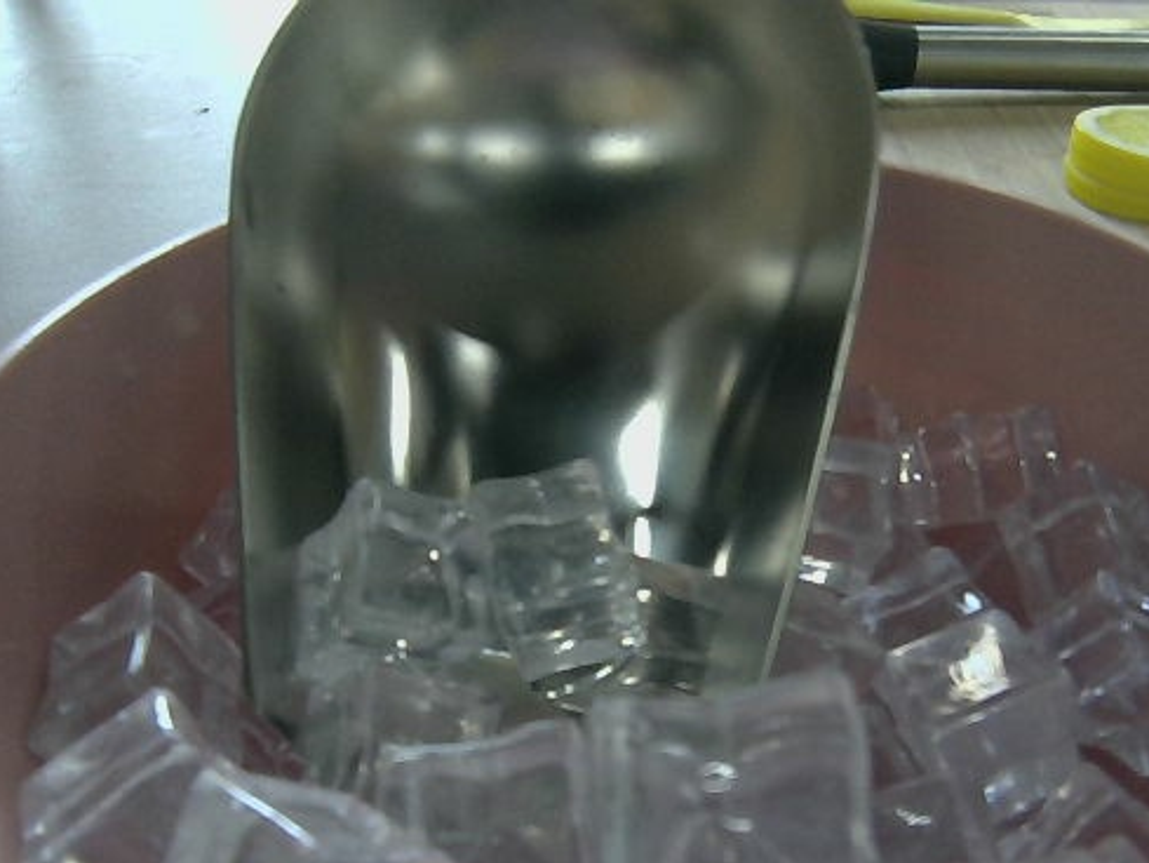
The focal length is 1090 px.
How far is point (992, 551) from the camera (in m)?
0.201
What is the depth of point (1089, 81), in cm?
46.9
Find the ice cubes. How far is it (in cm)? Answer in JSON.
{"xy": [703, 826], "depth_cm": 12.5}
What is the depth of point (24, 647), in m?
0.155
